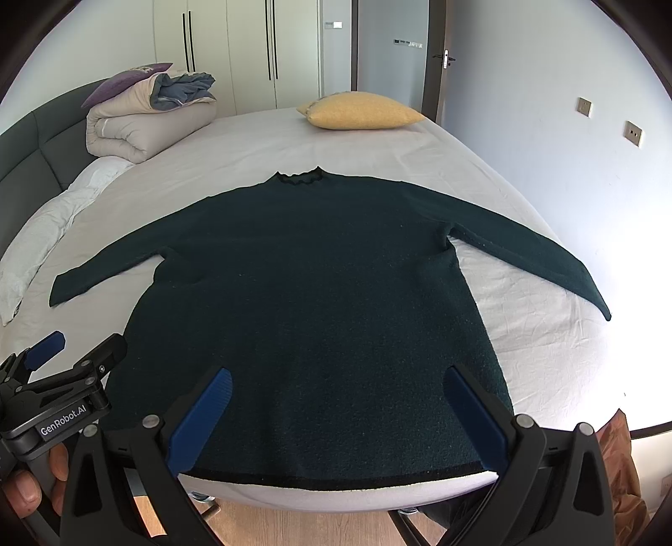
Let me know the depth of the spot at pixel x=382, y=168. Answer in a sentence.
Answer:
The estimated depth of the spot at pixel x=382, y=168 from the camera is 558 mm.
Which of the spot at pixel x=144, y=379 and the bed seen at x=525, y=319 is the camera farther from? Answer in a sentence.
Answer:
For the spot at pixel x=144, y=379 versus the bed seen at x=525, y=319, the deeper object is the bed seen at x=525, y=319.
Guess how far the spot at pixel x=433, y=201 is from the lens. Answer in a sentence.
Answer:
The camera is separated from the spot at pixel x=433, y=201 by 435 mm.
